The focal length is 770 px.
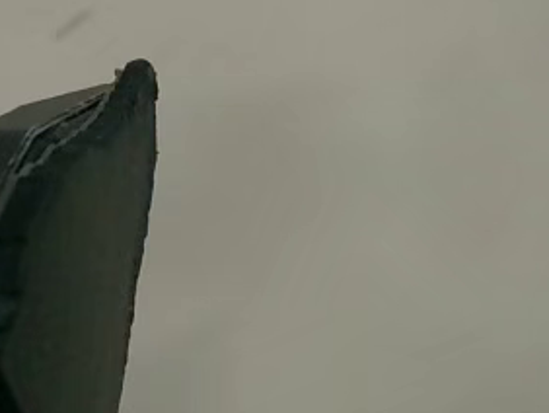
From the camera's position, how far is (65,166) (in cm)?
7.0

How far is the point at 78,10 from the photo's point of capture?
0.184 meters

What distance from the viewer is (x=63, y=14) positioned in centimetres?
18.4

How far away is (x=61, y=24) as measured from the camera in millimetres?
182

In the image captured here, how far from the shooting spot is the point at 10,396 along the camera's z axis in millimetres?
60

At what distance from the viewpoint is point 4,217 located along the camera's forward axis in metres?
0.065
